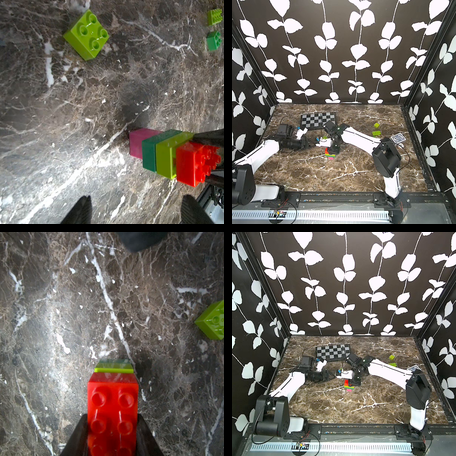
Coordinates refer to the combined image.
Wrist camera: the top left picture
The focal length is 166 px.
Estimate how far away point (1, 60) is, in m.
0.131
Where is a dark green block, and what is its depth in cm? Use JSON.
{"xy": [213, 40], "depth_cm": 39.8}
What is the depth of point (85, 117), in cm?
18.5
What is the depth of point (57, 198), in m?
0.166
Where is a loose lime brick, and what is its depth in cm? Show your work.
Position in the image: (86, 34)
Edge pixels: (74, 49), (101, 24)
Size in pixels = sqrt((101 - 74)**2 + (49 - 24)**2) = 37 px
True size ~ 3.6 cm
Depth = focal length * true size / size in pixels = 166 * 3.6 / 37 = 16.2 cm
